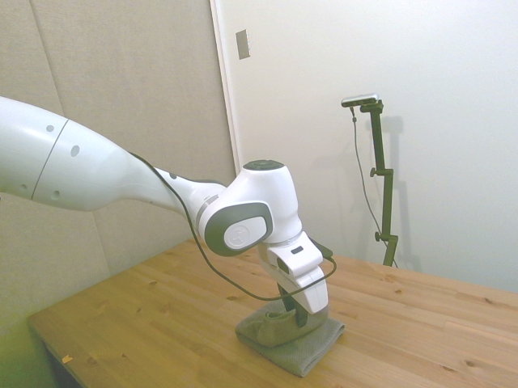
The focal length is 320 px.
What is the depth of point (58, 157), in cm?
35.5
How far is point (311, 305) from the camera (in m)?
0.520
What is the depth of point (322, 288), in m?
0.524
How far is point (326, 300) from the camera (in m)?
0.531
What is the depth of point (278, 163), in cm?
51.7
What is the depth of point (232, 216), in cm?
47.2
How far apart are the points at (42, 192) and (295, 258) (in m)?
0.359
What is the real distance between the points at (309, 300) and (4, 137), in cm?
45.4
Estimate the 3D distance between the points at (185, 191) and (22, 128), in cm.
26.0
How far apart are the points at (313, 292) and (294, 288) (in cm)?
5.4
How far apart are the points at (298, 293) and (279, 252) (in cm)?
8.6
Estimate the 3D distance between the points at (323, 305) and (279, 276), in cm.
10.7
